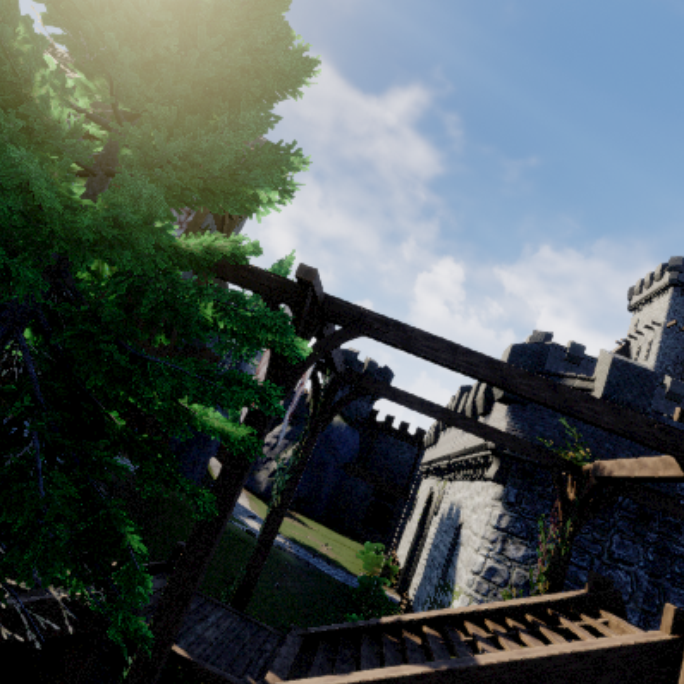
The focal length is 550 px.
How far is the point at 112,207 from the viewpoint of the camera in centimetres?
381

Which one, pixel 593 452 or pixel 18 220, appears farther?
pixel 593 452

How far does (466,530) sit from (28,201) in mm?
20236

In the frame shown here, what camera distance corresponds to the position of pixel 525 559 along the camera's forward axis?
16.7 meters

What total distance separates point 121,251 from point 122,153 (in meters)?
1.14

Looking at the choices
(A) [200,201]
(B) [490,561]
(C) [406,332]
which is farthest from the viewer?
(B) [490,561]

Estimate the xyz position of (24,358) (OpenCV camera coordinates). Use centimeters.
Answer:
(-286, 12, 505)

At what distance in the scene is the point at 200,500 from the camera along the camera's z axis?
601 cm

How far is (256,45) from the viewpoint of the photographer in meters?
4.51

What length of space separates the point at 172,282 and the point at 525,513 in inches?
607

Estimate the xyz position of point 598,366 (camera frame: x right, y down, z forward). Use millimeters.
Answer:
(7824, 688, 16793)

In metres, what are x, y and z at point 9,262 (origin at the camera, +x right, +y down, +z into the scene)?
(-2.47, -0.61, 4.09)

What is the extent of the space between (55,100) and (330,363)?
8.20m

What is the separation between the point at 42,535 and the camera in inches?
130

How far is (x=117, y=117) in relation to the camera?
17.3 ft

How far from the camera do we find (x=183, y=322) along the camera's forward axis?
17.0ft

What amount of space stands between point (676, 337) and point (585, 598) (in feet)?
180

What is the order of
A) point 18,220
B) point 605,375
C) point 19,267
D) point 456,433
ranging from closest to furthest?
point 18,220 → point 19,267 → point 605,375 → point 456,433

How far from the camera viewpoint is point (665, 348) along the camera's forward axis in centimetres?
5627

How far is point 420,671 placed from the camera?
8.05 meters

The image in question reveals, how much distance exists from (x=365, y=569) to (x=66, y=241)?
38.3 metres

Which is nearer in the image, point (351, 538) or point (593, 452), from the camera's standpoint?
point (593, 452)
